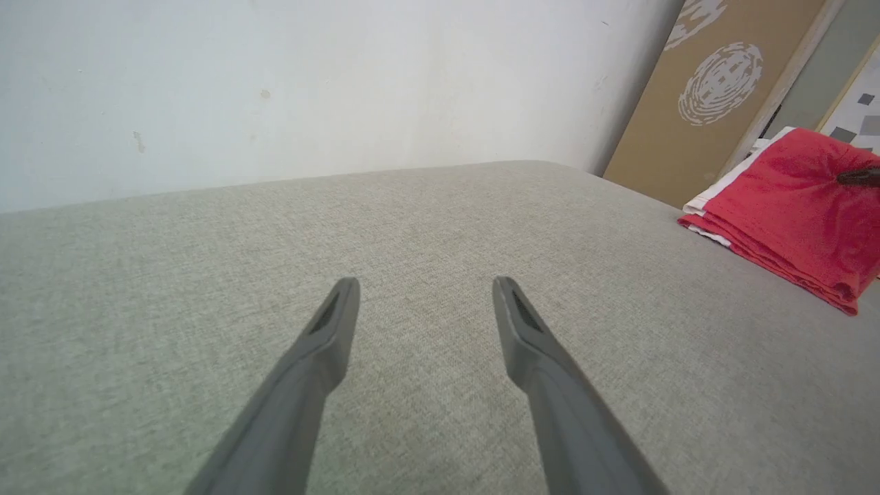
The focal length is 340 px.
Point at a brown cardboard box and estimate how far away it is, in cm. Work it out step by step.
Location: (734, 40)
Edge pixels: (661, 56), (756, 113)
Size in pixels = √((756 − 661)² + (113 − 56)²) = 111 px
True size ≈ 24.8 cm
Distance = focal length × true size / size in pixels = 340 × 24.8 / 111 = 76.0 cm
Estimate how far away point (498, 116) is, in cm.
63.4
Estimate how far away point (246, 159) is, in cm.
39.7
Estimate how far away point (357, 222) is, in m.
0.240
